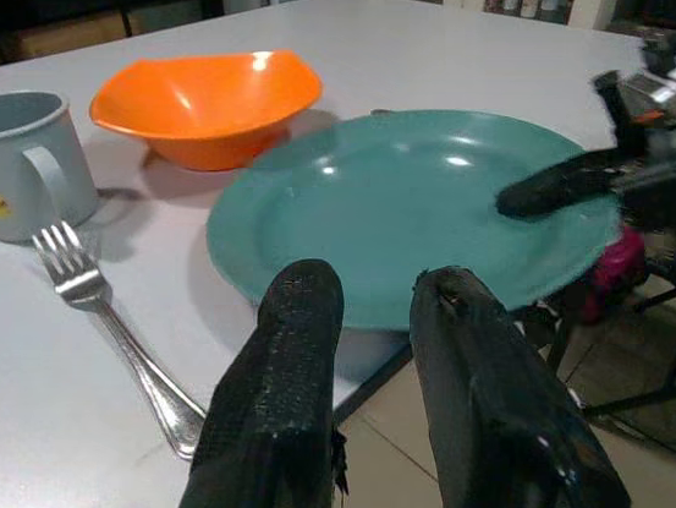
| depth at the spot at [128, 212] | 35.0 centimeters |
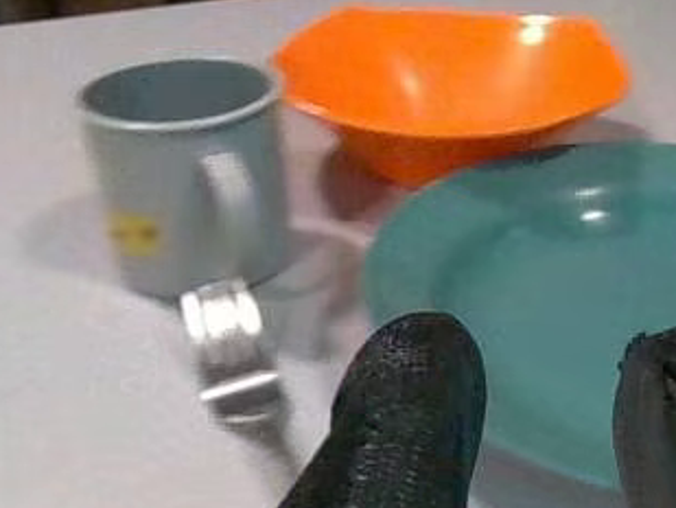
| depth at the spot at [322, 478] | 6.9 centimeters |
